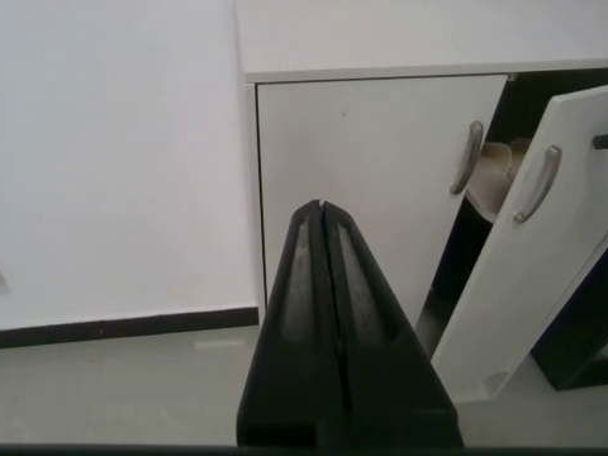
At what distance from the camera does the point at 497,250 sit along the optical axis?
53.2 cm

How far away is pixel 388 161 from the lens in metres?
0.455

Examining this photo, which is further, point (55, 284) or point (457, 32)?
point (55, 284)

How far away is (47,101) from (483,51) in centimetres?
62.1

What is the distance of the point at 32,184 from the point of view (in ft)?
2.379

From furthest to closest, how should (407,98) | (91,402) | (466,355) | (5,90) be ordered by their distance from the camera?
(91,402) > (466,355) > (5,90) > (407,98)

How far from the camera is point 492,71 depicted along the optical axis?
0.407 metres

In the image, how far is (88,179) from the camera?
736 millimetres

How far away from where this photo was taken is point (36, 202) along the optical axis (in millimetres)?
749

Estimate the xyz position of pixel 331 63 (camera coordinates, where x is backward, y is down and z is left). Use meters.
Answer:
(-0.376, -0.147, -0.024)

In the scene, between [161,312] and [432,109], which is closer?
[432,109]

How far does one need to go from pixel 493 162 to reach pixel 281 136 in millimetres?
363

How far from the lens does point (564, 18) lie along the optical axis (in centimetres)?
52.1

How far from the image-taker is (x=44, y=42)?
585 mm

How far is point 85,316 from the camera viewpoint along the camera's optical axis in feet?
3.174

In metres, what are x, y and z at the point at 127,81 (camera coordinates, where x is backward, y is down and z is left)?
(-0.638, -0.228, 0.276)

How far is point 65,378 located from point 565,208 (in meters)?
1.053

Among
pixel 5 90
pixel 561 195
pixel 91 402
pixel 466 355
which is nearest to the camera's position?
pixel 561 195

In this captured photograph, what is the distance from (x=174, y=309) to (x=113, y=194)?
355 mm

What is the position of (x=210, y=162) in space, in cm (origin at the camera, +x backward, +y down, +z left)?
(-75.2, -11.8, 17.0)

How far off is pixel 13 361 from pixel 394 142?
104.8 cm

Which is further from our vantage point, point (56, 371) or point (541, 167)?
point (56, 371)

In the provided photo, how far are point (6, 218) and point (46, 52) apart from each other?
347 mm
